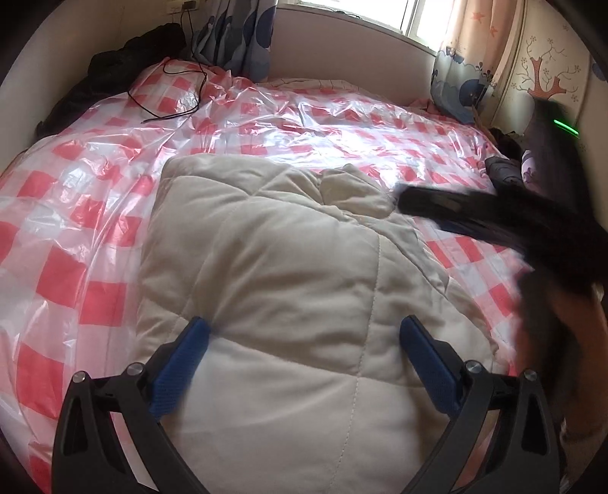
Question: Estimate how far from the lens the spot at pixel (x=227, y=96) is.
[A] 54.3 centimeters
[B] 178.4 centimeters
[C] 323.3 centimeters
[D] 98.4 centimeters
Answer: A

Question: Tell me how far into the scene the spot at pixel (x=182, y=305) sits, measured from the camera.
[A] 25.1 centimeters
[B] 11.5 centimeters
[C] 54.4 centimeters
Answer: B

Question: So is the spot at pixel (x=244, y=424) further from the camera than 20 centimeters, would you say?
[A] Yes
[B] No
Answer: B

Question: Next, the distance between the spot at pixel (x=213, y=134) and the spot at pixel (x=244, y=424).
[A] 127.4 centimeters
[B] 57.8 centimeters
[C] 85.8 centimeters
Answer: B

